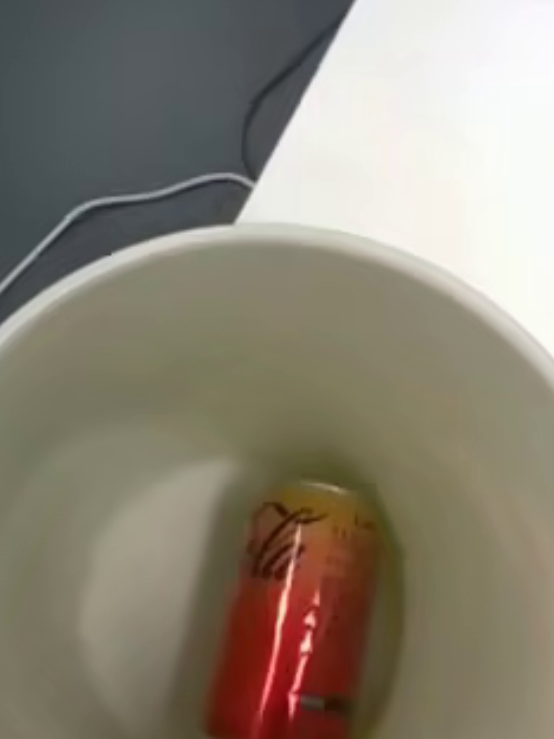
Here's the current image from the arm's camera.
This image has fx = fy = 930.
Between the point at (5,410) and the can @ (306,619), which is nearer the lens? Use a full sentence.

Looking at the can @ (306,619) and the point at (5,410), what sits nearer the lens is the point at (5,410).

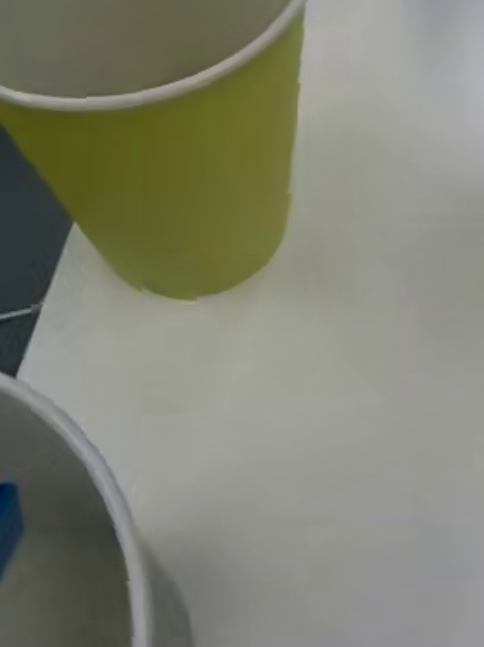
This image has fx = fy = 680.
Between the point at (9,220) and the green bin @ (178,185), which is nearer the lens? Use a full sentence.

Looking at the green bin @ (178,185) and the point at (9,220), what sits nearer the lens is the green bin @ (178,185).

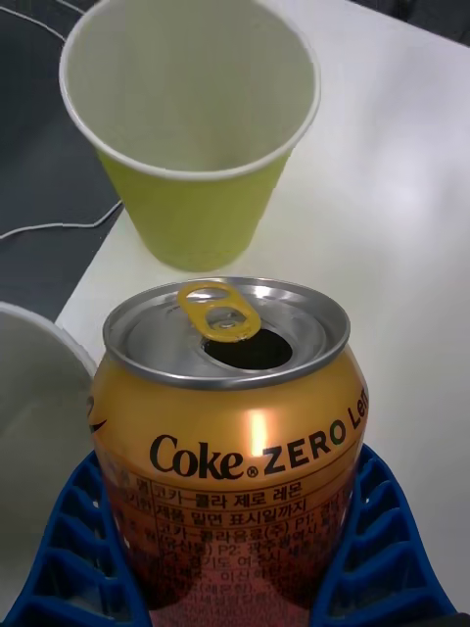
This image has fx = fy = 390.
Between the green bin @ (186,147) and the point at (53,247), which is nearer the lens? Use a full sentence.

Looking at the point at (53,247) and the green bin @ (186,147), what sits nearer the lens is the green bin @ (186,147).

